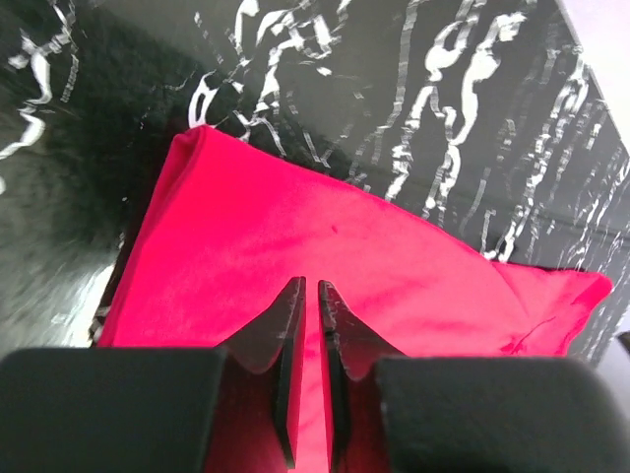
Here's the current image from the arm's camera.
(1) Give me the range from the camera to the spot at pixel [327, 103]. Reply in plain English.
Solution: Looking through the camera, the spot at pixel [327, 103] is about 19.3 cm away.
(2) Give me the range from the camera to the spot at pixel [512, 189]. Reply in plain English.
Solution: Looking through the camera, the spot at pixel [512, 189] is about 32.8 cm away.
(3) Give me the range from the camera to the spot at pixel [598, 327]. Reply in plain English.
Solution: Looking through the camera, the spot at pixel [598, 327] is about 64.3 cm away.
